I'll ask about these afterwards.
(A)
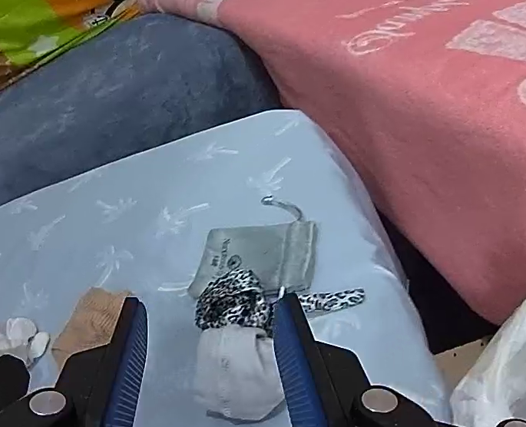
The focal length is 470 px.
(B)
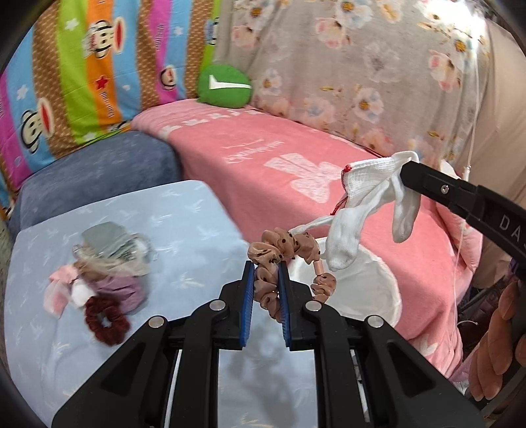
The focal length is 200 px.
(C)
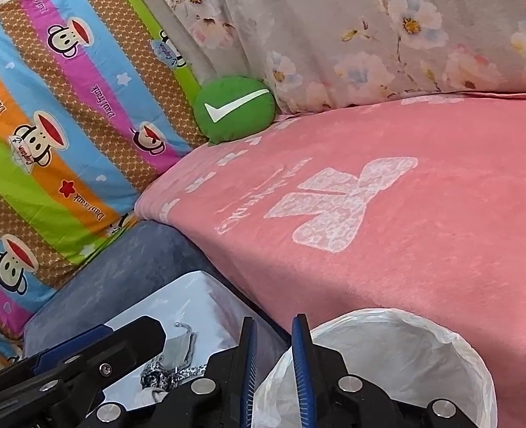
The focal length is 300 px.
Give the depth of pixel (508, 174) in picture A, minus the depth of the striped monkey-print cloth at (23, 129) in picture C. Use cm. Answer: -44.2 cm.
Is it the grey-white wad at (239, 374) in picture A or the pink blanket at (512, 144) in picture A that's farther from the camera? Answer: The pink blanket.
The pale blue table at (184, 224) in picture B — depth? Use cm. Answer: 41.3 cm.
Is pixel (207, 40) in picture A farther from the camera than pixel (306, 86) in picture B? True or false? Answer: False.
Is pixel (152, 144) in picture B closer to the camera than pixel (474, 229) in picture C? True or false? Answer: False.
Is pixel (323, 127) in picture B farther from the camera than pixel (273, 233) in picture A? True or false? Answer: True.
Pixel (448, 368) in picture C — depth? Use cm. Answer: 26.0 cm.
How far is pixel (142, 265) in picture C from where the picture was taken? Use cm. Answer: 85.1 cm.
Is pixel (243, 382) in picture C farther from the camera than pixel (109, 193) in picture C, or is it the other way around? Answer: Pixel (109, 193) in picture C.
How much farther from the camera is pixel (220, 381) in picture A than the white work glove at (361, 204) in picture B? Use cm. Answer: 14.0 cm.
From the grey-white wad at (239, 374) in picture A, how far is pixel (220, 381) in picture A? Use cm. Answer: 1.3 cm.
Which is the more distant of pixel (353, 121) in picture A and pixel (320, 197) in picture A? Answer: Pixel (353, 121) in picture A.
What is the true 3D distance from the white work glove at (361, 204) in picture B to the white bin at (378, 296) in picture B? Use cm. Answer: 37.8 cm.
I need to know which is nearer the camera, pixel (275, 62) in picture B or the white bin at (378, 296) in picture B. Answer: The white bin at (378, 296) in picture B.
